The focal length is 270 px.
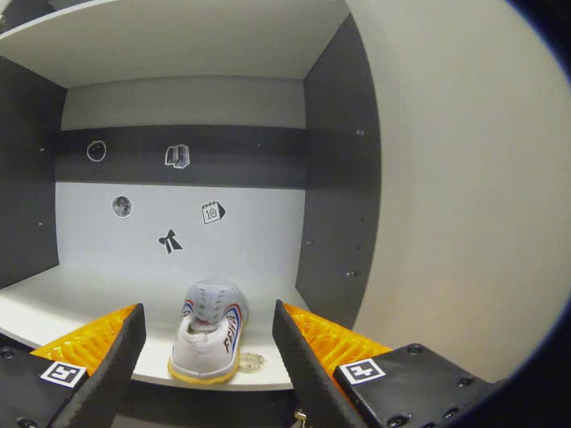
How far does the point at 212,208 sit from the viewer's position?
1.409ft

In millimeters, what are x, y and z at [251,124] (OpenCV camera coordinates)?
(-54, -177, 425)

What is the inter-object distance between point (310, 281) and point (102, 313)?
312mm

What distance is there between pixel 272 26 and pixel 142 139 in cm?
31.0

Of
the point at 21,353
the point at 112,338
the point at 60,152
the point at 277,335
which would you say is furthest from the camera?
the point at 60,152

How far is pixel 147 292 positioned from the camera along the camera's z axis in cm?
37.3

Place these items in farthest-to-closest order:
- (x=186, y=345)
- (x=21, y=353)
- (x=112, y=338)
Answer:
1. (x=186, y=345)
2. (x=112, y=338)
3. (x=21, y=353)

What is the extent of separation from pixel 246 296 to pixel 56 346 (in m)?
0.368

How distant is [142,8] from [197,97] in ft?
0.756

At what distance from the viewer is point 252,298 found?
0.413 m

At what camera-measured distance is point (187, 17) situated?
0.211 meters

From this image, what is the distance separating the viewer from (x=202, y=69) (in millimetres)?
369

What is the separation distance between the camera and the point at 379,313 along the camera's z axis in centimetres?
17.0

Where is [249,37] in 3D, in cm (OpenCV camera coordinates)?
(-2.8, -27.6, 27.9)

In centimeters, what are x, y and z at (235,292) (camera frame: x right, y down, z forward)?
(-6.6, 12.8, 34.6)

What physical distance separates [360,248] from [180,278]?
33.8cm

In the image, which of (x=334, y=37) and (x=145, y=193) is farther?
(x=145, y=193)

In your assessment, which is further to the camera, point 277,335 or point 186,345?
point 186,345

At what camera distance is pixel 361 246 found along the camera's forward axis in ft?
0.764

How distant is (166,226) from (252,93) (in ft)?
1.038

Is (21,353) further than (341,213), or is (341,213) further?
(341,213)

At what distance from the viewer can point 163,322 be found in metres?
0.291

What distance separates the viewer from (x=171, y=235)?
0.419m
